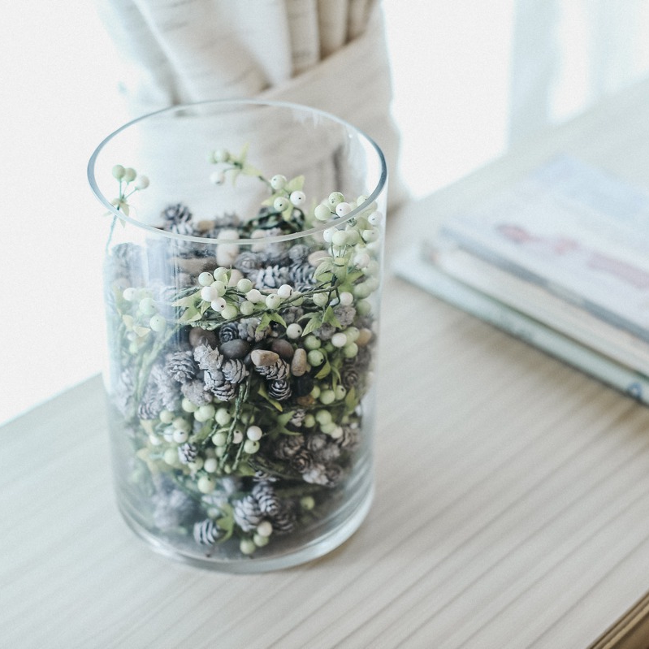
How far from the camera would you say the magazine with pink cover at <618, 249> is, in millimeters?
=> 946 mm
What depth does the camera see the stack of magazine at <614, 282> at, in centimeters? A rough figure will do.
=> 92 cm
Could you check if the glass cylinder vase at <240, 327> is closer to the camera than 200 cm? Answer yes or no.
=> Yes
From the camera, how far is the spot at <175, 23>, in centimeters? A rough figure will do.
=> 85 cm
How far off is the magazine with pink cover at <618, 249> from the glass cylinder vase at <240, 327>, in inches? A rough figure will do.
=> 13 in
